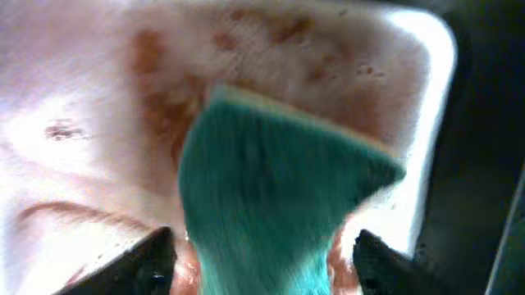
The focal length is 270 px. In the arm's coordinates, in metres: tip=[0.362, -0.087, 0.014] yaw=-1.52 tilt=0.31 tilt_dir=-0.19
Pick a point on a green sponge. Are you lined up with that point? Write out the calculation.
Green sponge: pixel (279, 188)
Going straight down, the gripper lands at: (259, 227)
Error right in the image ≈ 0.008 m
Error up in the image ≈ 0.017 m
Image right, in the arm's axes = (cos(yaw), sin(yaw)) = (cos(-1.52), sin(-1.52)) = (0.051, -0.999)
Image up, in the arm's axes = (-sin(yaw), cos(yaw)) = (0.999, 0.051)
Move = error right × image right + error up × image up = 0.008 × (0.051, -0.999) + 0.017 × (0.999, 0.051) = (0.017, -0.007) m
Goal = tip + move = (0.362, -0.087) + (0.017, -0.007) = (0.379, -0.094) m
Length of the move = √(0.017² + (-0.007)²) = 0.018 m
Lined up (within 0.02 m)? 0.018 < 0.02, so yes
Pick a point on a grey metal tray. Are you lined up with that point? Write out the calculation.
Grey metal tray: pixel (394, 57)
Going straight down, the gripper lands at: (259, 227)
Error right in the image ≈ 0.050 m
Error up in the image ≈ 0.068 m
Image right, in the arm's axes = (cos(yaw), sin(yaw)) = (cos(-1.52), sin(-1.52)) = (0.051, -0.999)
Image up, in the arm's axes = (-sin(yaw), cos(yaw)) = (0.999, 0.051)
Move = error right × image right + error up × image up = 0.050 × (0.051, -0.999) + 0.068 × (0.999, 0.051) = (0.070, -0.046) m
Goal = tip + move = (0.362, -0.087) + (0.070, -0.046) = (0.432, -0.133) m
Length of the move = √(0.070² + (-0.046)²) = 0.084 m
Lined up (within 0.02 m)? 0.084 ≥ 0.02, so no
